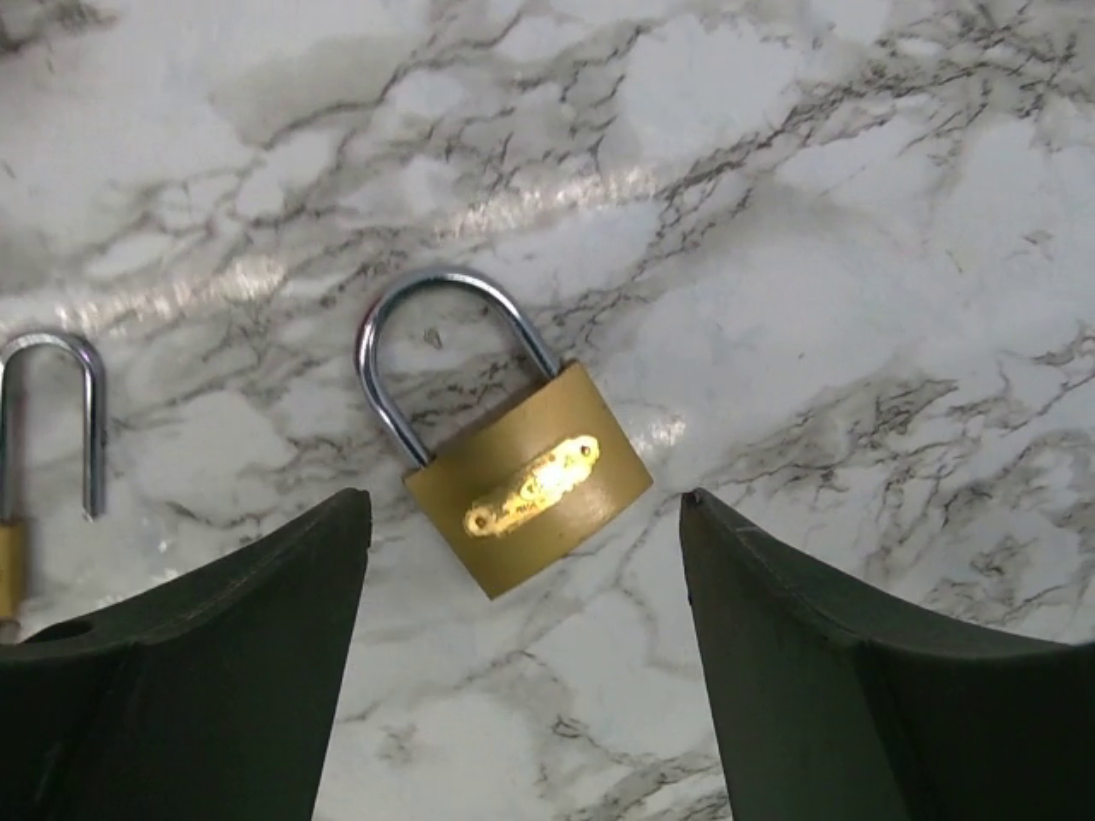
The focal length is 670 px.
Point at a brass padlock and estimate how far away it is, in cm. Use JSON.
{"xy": [526, 486], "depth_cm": 20.7}
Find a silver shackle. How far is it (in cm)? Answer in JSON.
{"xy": [462, 277], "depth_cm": 20.9}
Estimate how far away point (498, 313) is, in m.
0.21
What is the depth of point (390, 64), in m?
0.19
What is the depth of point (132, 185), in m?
0.18
